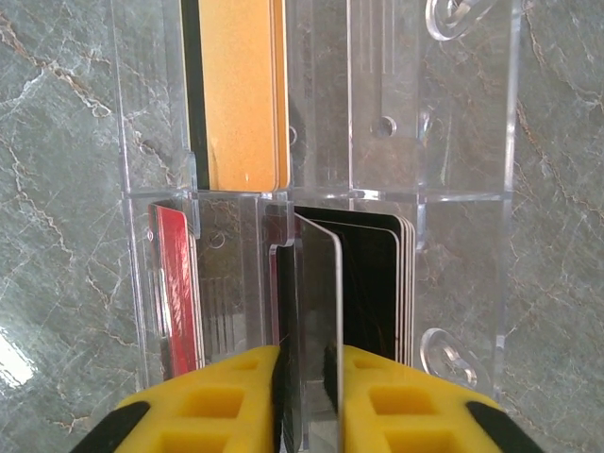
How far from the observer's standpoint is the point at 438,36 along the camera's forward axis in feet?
0.589

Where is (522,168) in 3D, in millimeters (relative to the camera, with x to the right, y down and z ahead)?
(119, -30, 202)

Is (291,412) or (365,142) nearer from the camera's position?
(291,412)

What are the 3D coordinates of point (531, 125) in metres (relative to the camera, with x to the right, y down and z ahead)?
(0.123, -0.054, 0.200)

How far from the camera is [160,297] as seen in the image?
6.38 inches

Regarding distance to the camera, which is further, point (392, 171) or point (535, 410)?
point (535, 410)

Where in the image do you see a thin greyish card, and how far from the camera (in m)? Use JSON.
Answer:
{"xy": [316, 311], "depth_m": 0.085}

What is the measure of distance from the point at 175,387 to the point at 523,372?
0.742 feet

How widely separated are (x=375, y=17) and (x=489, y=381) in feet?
0.686

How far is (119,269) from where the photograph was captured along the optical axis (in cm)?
15.8

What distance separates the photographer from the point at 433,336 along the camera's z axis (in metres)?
0.202

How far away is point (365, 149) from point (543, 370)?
0.178 m

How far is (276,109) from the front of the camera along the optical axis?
0.091m

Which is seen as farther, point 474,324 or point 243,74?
point 474,324

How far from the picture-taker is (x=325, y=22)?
16.5 centimetres

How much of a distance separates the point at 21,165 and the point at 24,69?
37mm

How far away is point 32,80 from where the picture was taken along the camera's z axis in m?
0.141

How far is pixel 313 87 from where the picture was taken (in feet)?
0.552
